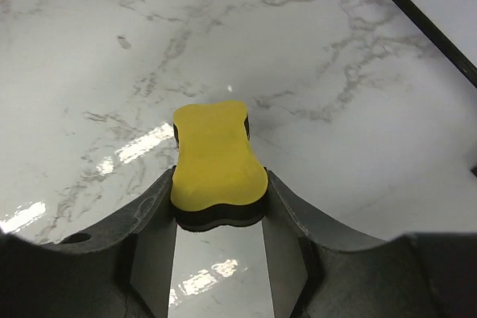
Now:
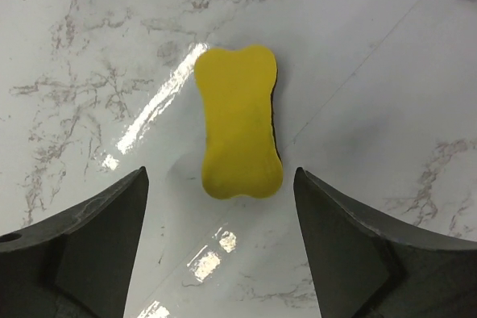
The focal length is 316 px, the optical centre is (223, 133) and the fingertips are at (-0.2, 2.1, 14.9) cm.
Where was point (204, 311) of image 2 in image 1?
out of view
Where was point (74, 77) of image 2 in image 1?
[139, 122]
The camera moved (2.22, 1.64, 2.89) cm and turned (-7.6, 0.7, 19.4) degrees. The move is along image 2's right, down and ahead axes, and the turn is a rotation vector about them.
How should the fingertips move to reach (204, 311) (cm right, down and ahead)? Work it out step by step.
Match in image 1: out of view, so can't triangulate
Depth ≈ 17.7 cm
Right of the camera = (x - centre x) × depth / focal length = (204 - 223) × 17.7 / 316 = -1.1 cm
Down from the camera = (y - centre y) × depth / focal length = (311 - 133) × 17.7 / 316 = 10.0 cm
From the fingertips = (right, down, depth) - fingertips = (-1.1, 10.0, 17.7) - (-0.2, 2.1, 14.9) = (-0.9, 7.9, 2.8) cm
Is that point where the fingertips would close? no
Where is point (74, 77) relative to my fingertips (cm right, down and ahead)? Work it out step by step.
Match in image 1: (139, 122)
Lens distortion: small
With the camera's turn undone = (139, 122) rotated by (7.6, -0.7, -19.4) degrees = (128, 110)
Disparity in x = 128 - 74 = 54 px
Pixels from centre = 128 - 223 = -95 px
Depth = (focal length × move right - pixels from centre × move ahead) / disparity = (316 × 2.22 - (-95) × 2.89) / 54 = (701.52 - (-274.55)) / 54 = 976.07 / 54 = 18.1 cm
Right of the camera = (x - centre x) × depth / focal length = (74 - 223) × 18.1 / 316 = -8.5 cm
Down from the camera = (y - centre y) × depth / focal length = (77 - 133) × 18.1 / 316 = -3.2 cm
From the fingertips = (right, down, depth) - fingertips = (-8.5, -3.2, 18.1) - (-0.2, 2.1, 14.9) = (-8.3, -5.3, 3.2) cm
Is that point where the fingertips would close? no
